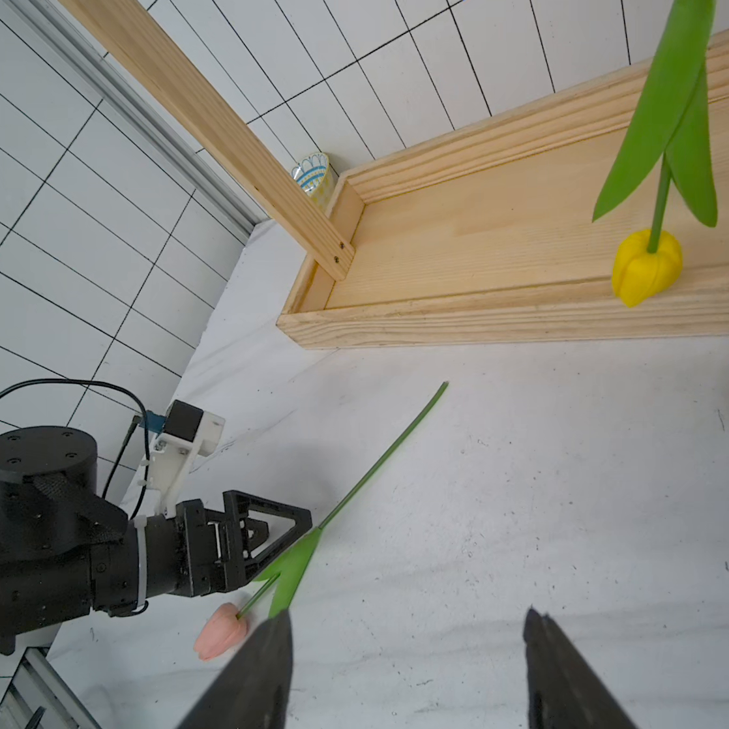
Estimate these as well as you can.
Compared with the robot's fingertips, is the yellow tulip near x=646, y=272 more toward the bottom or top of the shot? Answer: top
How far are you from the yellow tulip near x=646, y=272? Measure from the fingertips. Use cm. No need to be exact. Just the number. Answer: 27
